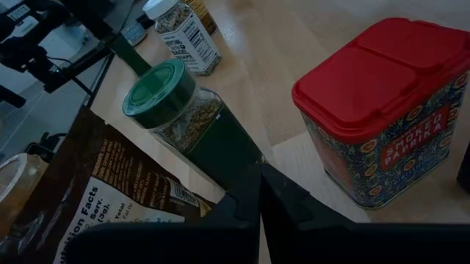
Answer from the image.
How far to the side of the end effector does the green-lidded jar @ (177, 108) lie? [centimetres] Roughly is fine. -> 4 to the left
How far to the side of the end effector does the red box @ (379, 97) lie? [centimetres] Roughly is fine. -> 4 to the right
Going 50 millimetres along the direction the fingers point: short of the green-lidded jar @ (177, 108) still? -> No.
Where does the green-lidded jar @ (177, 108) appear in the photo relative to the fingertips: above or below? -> Above.
